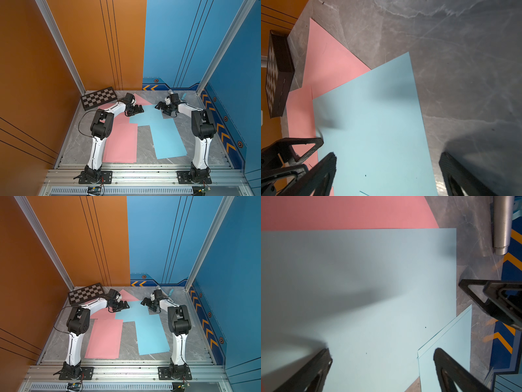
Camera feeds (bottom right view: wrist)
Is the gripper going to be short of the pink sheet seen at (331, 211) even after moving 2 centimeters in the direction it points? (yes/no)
Yes
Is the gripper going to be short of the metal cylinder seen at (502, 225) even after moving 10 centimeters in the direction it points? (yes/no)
Yes
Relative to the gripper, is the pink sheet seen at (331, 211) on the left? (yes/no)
Yes
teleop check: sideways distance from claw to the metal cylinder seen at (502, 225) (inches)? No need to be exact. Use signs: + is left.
-12
